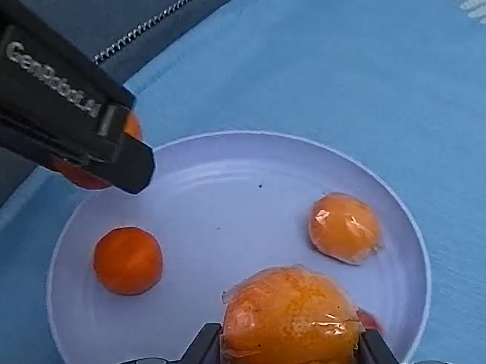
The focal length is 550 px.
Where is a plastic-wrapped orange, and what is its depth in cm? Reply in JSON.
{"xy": [290, 331], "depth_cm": 12.6}
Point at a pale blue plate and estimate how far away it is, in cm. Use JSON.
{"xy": [237, 194], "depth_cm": 33.5}
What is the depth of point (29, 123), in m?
0.116
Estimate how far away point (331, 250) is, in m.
0.300
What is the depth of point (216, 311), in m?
0.285
